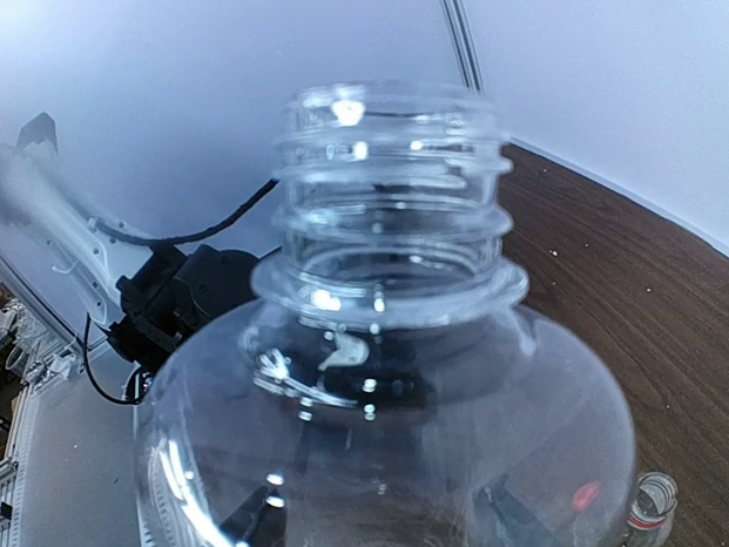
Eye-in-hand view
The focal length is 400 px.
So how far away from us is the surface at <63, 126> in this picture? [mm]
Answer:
The depth is 503 millimetres.
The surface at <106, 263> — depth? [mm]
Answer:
293 millimetres, roughly.
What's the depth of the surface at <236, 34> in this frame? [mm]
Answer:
Looks like 557 millimetres.
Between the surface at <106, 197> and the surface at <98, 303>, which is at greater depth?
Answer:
The surface at <106, 197> is the farther one.
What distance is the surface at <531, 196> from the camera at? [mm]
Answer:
Estimated at 590 millimetres.
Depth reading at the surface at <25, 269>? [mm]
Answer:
581 millimetres from the camera.
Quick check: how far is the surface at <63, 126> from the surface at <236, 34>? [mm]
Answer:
Just about 330 millimetres.
